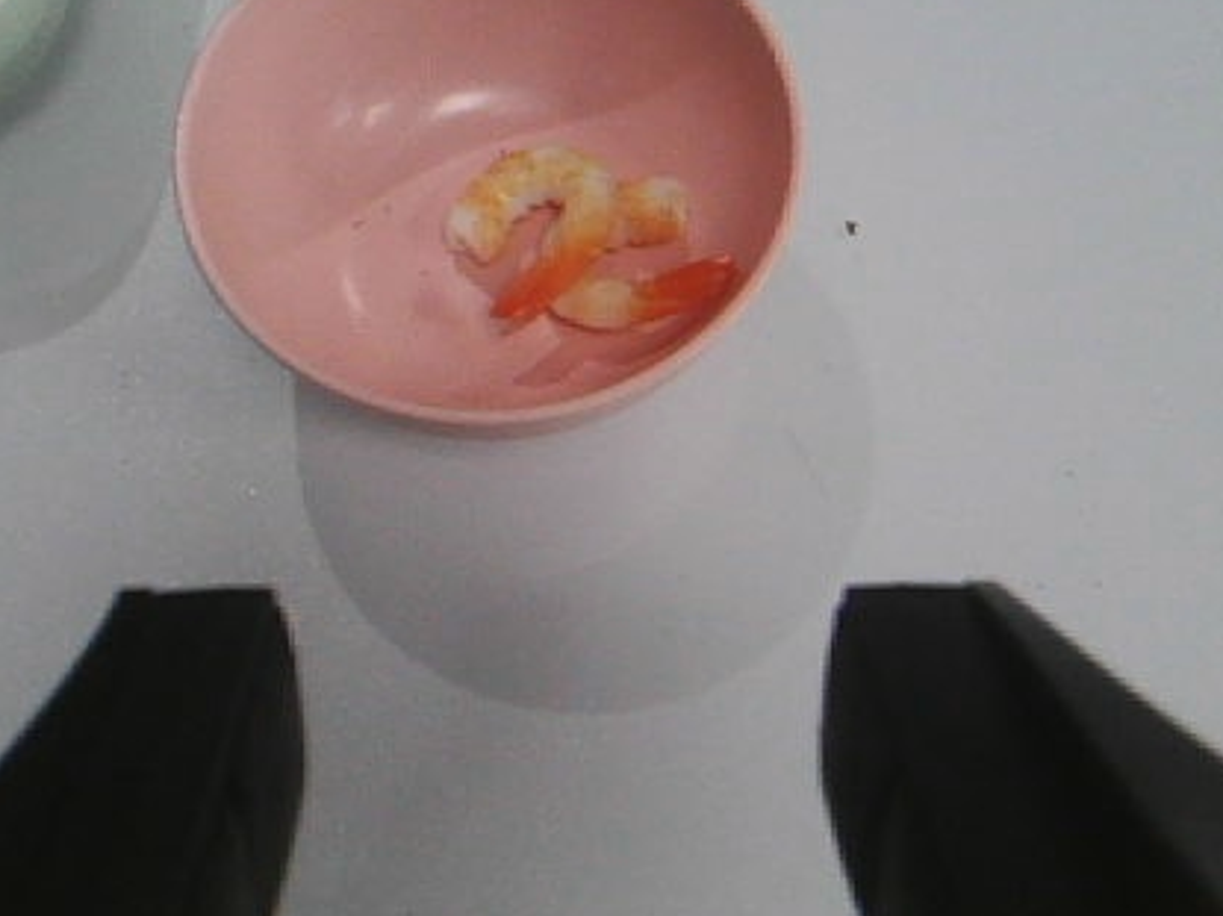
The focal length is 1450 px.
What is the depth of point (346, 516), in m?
0.337
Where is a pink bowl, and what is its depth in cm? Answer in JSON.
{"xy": [461, 27], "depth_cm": 35.9}
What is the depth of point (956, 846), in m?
0.084
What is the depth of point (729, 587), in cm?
32.8
